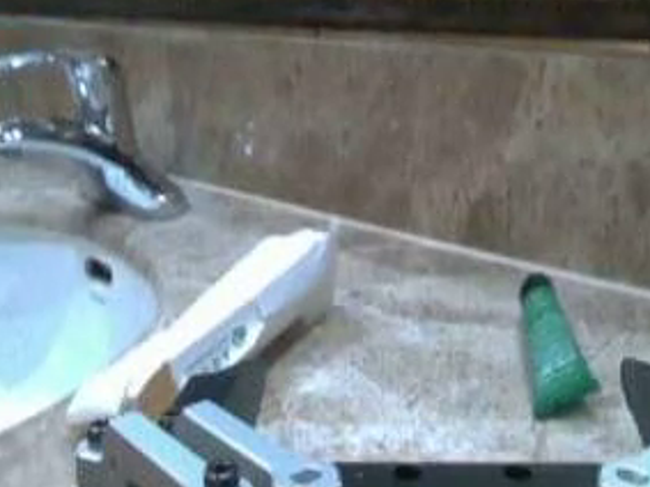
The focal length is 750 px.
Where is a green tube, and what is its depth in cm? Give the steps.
Location: (552, 345)
Edges: (545, 276), (567, 412)
Size in pixels = sqrt((567 - 545)^2 + (412 - 276)^2) = 138 px
True size ≈ 8.0 cm
Distance = focal length * true size / size in pixels = 750 * 8.0 / 138 = 43.5 cm
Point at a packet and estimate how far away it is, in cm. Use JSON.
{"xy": [214, 318], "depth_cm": 42.6}
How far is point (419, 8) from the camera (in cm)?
58.7
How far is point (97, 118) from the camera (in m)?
0.715
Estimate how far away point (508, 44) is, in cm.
55.3
